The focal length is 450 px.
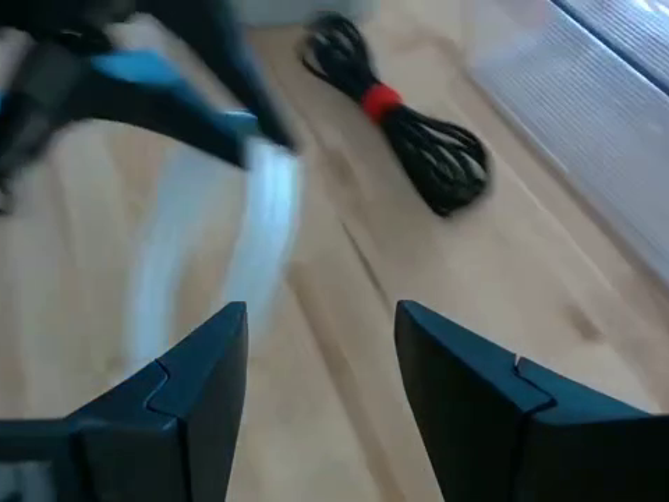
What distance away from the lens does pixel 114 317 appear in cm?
27.6

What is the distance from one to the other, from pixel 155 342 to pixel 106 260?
73 millimetres

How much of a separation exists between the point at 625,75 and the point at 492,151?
0.095 metres

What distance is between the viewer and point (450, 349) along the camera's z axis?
82 mm

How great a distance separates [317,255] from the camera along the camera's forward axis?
10.79 inches

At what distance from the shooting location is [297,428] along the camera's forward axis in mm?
234

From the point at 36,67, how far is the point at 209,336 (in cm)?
11.9

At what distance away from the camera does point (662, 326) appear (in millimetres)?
232

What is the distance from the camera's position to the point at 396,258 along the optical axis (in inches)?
10.48

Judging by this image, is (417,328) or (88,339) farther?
(88,339)

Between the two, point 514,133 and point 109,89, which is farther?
point 514,133

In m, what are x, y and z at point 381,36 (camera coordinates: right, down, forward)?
(0.034, -0.159, 0.341)

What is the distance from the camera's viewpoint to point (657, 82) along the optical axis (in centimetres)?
28.9

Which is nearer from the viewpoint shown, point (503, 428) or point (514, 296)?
point (503, 428)

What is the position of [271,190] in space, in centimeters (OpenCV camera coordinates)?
(-2.3, -2.2, 16.3)

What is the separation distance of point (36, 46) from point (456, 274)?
0.217 meters

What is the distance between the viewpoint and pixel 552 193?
0.884 feet
